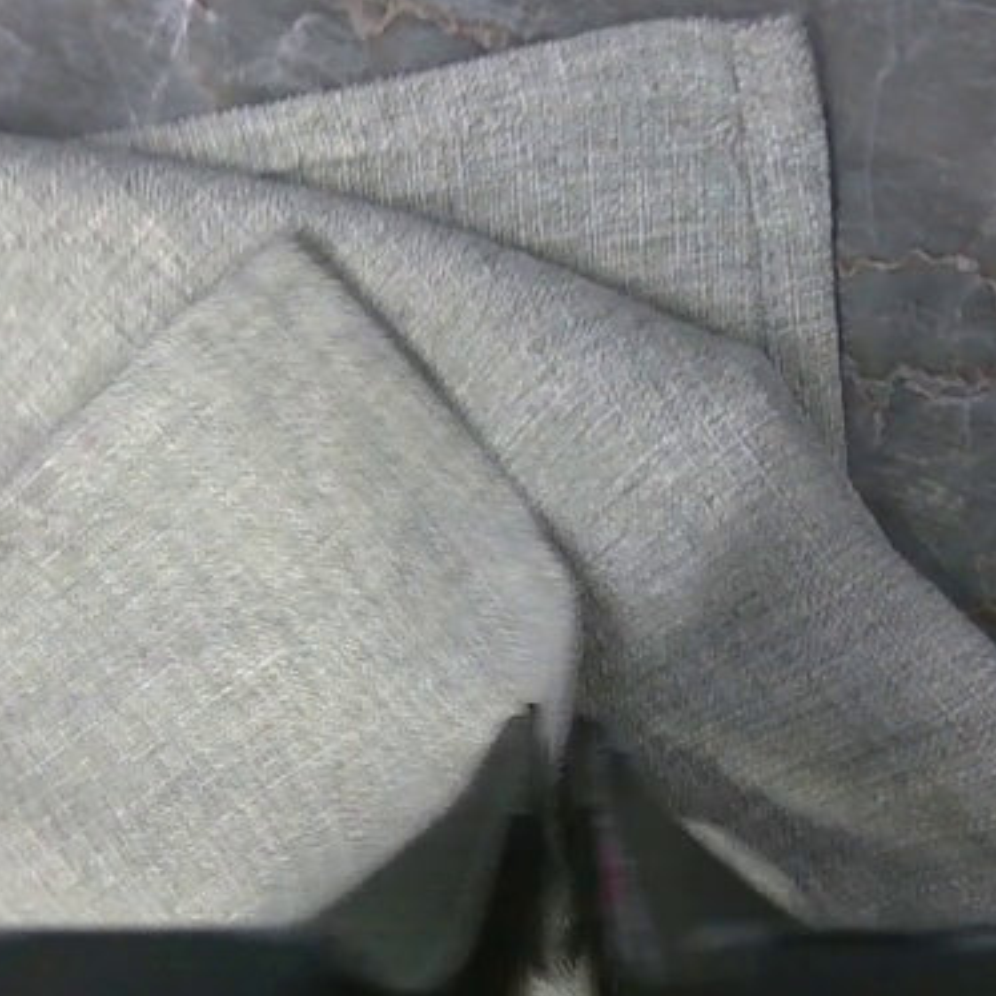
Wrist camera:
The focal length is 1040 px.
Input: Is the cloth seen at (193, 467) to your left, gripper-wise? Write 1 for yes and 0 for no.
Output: 1
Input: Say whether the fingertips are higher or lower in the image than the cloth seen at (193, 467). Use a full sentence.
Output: The fingertips are lower in the image.
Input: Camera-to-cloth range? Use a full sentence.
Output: Measured from the camera, the cloth is 159 millimeters away.
